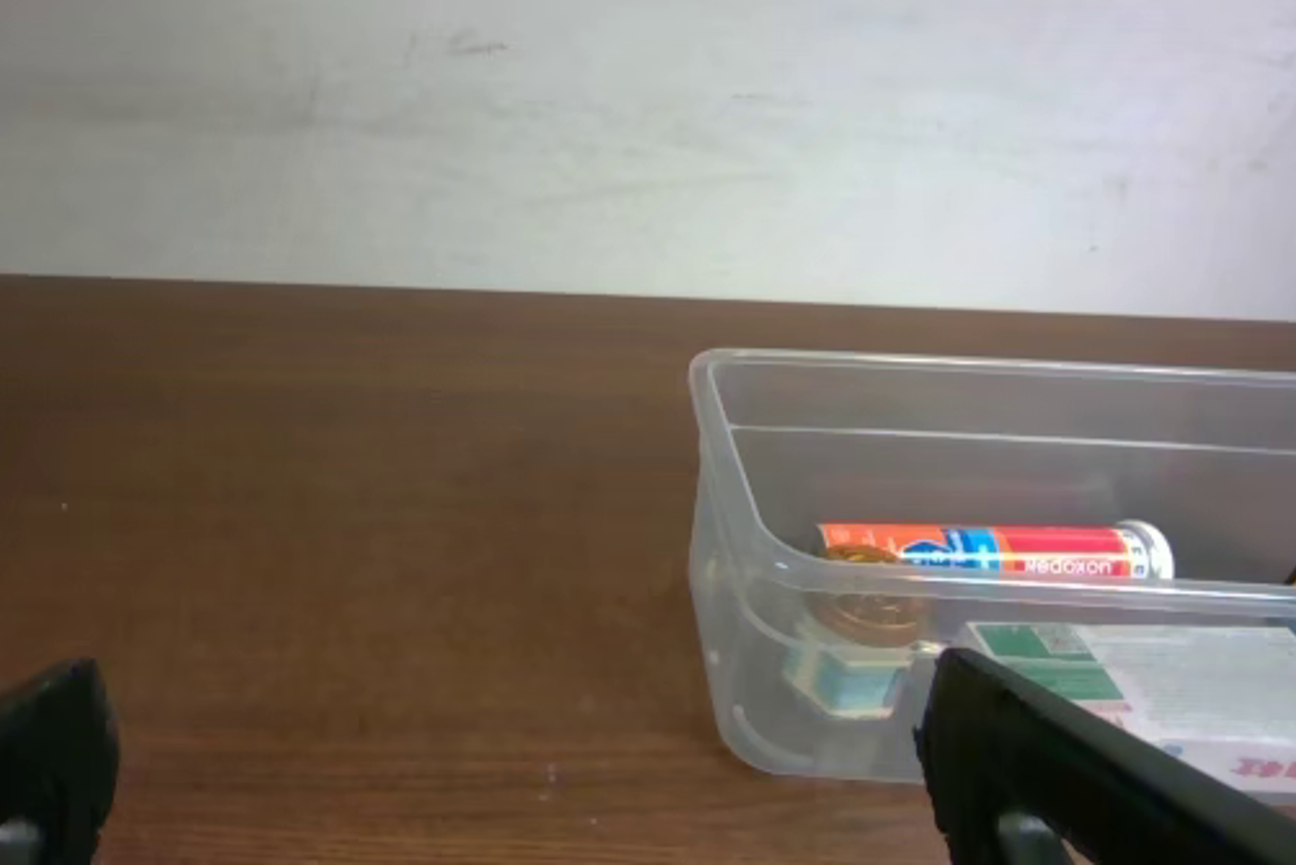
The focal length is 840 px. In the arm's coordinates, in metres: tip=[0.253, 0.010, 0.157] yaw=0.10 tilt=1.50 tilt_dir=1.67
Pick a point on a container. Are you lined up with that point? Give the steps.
Container: at (848, 437)
Going straight down, the gripper lands: below the image
Gap right in the image ~ 0.140 m
Gap up in the image ~ 0.229 m
Image right, in the arm's axes = (cos(yaw), sin(yaw)) = (cos(0.10), sin(0.10)) = (0.995, 0.100)
Image up, in the arm's axes = (-sin(yaw), cos(yaw)) = (-0.100, 0.995)
Move = gap right * image right + gap up * image up = 0.140 * (0.995, 0.100) + 0.229 * (-0.100, 0.995) = (0.116, 0.242) m
New position = tip + move = (0.253, 0.010) + (0.116, 0.242) = (0.369, 0.252) m
Length of the move = sqrt(0.116**2 + 0.242**2) = 0.268 m
Lined up (within 0.02 m)? 0.268 >= 0.02, so no
